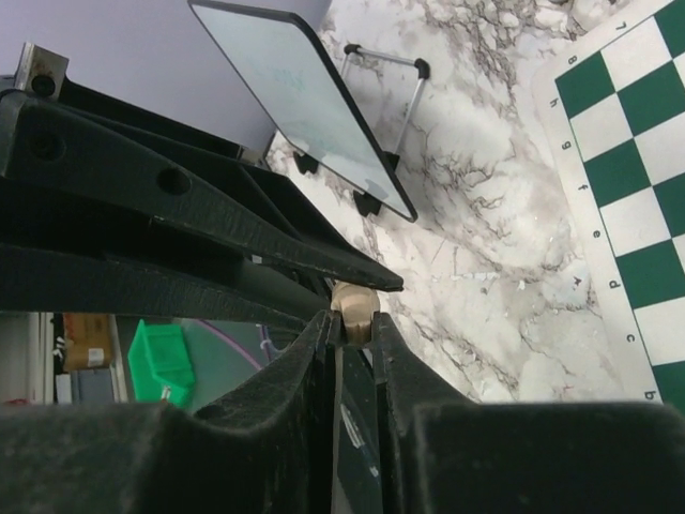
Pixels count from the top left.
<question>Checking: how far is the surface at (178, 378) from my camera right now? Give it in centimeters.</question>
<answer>87.8 cm</answer>
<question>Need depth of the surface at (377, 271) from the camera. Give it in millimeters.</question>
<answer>161 mm</answer>
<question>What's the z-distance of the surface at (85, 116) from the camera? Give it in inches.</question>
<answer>5.5 in</answer>
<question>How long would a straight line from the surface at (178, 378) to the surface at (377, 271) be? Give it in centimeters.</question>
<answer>81.3 cm</answer>
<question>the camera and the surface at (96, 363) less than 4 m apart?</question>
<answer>yes</answer>
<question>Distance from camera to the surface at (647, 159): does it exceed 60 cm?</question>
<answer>no</answer>
